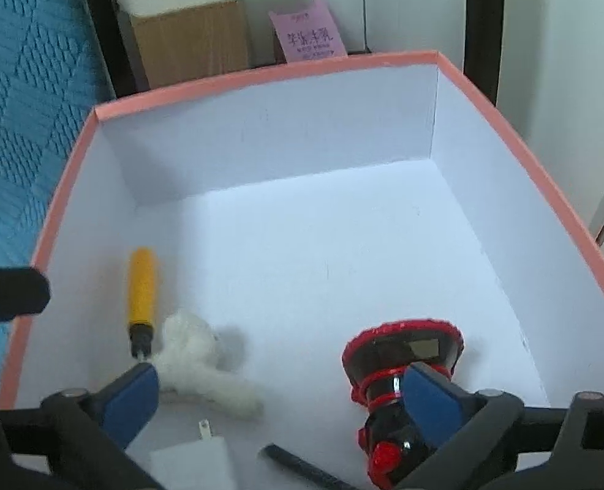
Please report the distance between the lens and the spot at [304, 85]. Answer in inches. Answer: 13.3 inches
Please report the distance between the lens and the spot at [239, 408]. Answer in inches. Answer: 9.0 inches
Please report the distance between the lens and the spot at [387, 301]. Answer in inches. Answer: 11.2 inches
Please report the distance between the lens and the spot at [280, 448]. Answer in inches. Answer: 8.6 inches
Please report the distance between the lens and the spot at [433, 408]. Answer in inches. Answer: 4.2 inches
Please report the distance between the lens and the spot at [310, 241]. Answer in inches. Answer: 12.9 inches
